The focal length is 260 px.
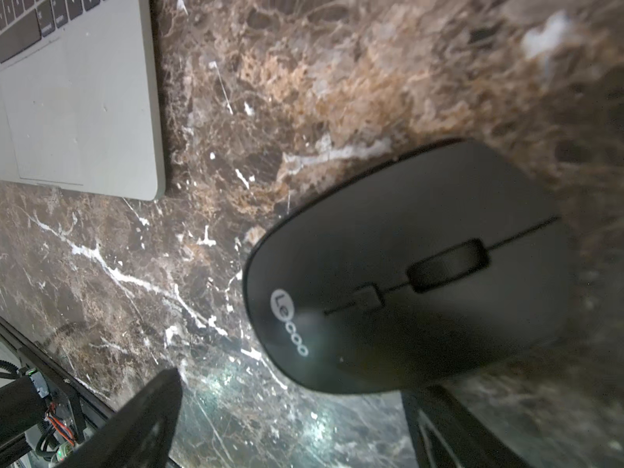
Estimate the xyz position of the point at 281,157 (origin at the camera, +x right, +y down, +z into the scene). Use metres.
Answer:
(-0.013, -0.029, 0.106)

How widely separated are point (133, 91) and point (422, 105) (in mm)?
135

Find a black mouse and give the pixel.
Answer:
(404, 263)

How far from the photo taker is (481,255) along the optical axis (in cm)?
6.4

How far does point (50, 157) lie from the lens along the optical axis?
0.188 meters

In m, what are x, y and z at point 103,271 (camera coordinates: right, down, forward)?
(-0.171, 0.029, 0.202)

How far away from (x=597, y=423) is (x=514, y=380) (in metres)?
0.019

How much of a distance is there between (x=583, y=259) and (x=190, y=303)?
169 millimetres

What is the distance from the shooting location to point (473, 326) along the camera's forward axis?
2.60 inches

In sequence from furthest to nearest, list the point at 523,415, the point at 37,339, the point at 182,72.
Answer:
the point at 37,339, the point at 182,72, the point at 523,415

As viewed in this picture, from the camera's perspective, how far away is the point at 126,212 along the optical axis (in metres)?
0.168

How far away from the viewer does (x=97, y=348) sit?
0.794 feet

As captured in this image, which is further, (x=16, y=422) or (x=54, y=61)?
(x=16, y=422)

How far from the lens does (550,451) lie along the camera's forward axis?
0.281 ft

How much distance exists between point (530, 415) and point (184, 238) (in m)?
0.160

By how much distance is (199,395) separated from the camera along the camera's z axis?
172 mm

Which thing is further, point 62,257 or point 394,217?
point 62,257

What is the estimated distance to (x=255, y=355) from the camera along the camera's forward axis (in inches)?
5.41
